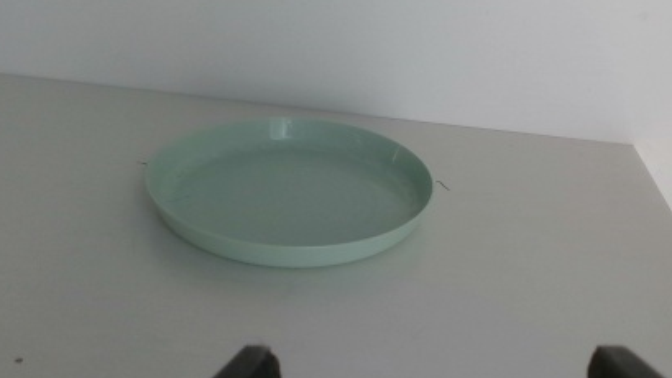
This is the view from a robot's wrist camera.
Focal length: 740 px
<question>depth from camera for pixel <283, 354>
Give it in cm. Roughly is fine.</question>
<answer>36 cm</answer>
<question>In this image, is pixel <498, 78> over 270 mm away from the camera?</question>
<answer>Yes</answer>
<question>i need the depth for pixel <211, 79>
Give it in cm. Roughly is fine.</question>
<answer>65 cm</answer>
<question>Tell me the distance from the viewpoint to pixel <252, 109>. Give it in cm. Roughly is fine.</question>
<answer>65 cm</answer>
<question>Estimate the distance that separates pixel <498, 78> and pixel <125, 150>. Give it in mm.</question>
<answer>303 mm</answer>
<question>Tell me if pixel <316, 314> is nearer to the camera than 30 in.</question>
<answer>Yes</answer>
